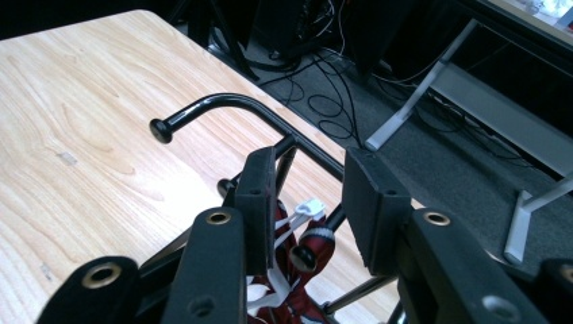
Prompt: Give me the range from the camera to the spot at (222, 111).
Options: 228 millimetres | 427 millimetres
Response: 427 millimetres

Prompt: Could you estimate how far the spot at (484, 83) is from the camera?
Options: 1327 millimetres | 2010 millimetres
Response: 1327 millimetres

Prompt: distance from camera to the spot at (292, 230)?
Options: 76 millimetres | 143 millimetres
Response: 143 millimetres

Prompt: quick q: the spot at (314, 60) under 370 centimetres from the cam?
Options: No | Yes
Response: Yes

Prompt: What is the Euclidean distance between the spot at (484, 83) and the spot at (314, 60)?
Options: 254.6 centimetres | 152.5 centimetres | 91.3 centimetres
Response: 91.3 centimetres

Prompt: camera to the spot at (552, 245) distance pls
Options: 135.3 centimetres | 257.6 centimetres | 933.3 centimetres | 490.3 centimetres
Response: 135.3 centimetres

